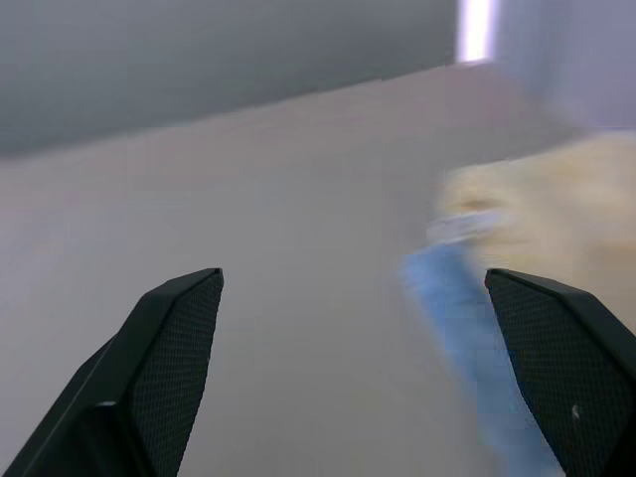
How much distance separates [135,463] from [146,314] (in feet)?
0.079

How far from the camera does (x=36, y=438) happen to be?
0.181ft

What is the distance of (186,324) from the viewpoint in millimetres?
78

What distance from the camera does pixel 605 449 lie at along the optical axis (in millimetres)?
63

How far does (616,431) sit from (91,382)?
3.26 inches

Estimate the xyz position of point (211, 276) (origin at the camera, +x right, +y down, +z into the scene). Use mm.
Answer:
(-26, 9, 98)

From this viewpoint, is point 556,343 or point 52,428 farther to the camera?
point 556,343

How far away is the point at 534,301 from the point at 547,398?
2.0 centimetres

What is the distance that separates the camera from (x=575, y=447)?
6.9 centimetres

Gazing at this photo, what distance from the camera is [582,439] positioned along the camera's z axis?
6.7 centimetres

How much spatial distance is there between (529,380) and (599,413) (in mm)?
21

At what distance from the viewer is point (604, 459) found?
0.209 ft

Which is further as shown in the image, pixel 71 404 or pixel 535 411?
pixel 535 411

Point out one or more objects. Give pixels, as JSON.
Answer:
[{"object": "yellow towel", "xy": [556, 214]}]

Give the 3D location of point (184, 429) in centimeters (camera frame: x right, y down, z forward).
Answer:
(-2.5, 3.7, 7.5)

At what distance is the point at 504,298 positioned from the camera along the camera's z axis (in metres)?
0.098

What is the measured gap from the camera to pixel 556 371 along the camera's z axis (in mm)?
75
